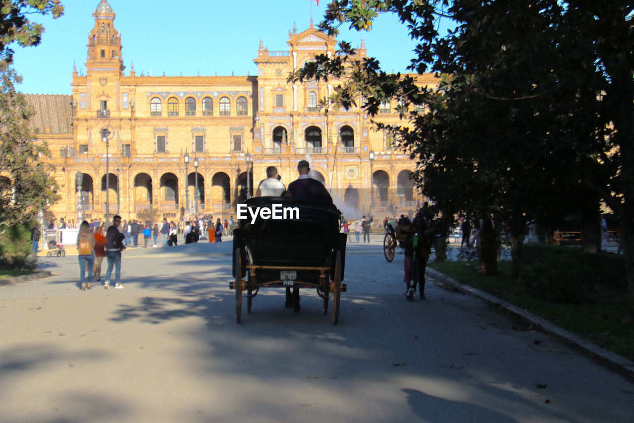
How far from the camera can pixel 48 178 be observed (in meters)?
19.5

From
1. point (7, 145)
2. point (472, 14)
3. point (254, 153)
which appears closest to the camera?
point (472, 14)

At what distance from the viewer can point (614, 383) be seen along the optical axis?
240 inches

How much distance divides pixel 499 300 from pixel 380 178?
58152 mm

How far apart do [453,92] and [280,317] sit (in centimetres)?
483

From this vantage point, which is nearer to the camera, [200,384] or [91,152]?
[200,384]

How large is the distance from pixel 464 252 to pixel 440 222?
8.73 ft

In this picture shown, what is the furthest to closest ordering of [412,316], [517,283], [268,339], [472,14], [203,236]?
[203,236], [517,283], [412,316], [268,339], [472,14]

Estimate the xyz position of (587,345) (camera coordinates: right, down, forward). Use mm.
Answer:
(3041, 1511, 7449)

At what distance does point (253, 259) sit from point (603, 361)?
190 inches

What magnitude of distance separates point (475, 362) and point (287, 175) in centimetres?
5897

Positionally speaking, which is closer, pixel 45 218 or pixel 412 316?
pixel 412 316

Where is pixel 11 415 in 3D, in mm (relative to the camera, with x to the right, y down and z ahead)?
(-2269, 1516, 4918)

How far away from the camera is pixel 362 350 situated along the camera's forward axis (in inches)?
293

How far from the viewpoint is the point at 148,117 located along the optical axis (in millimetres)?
74875

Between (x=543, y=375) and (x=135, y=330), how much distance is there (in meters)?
5.23

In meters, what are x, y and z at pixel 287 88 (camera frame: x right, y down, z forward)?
(-3.09, -12.72, 68.25)

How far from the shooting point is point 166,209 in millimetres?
72312

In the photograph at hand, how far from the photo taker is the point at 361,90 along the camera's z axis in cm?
1084

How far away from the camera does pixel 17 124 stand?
19.0 metres

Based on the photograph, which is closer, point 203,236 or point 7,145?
point 7,145

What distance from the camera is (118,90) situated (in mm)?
74500

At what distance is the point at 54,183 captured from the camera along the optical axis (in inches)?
792
